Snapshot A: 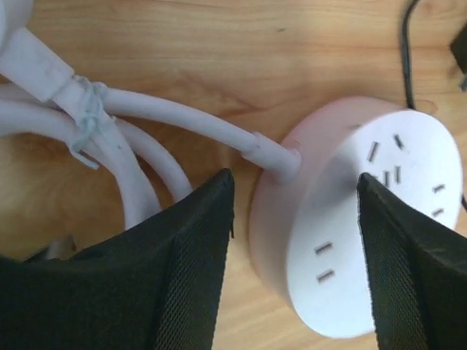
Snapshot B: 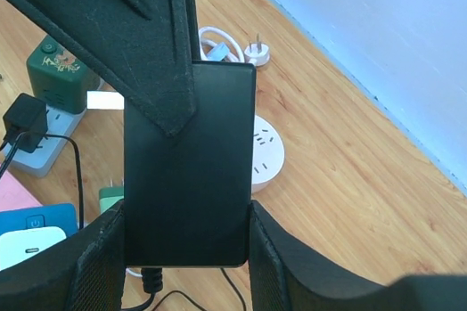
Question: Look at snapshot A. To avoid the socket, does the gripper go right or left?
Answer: left

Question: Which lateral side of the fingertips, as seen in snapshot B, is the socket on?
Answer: left

